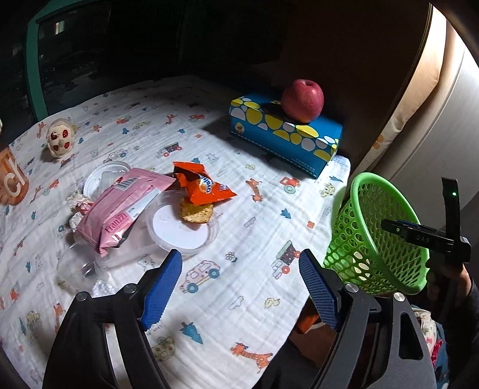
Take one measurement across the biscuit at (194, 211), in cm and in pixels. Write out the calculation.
True size ≈ 4.4 cm
Endpoints: (179, 208), (211, 216)
Size in pixels = √((211 - 179)² + (216 - 208)²) = 33 px
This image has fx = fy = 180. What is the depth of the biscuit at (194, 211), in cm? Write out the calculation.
Distance = focal length · true size / size in pixels = 180 · 4.4 / 33 = 24.0 cm
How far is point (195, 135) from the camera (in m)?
0.38
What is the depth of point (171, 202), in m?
0.24
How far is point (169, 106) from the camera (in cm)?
44.7
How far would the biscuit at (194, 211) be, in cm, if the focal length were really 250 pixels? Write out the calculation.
Distance = focal length · true size / size in pixels = 250 · 4.4 / 33 = 33.3 cm
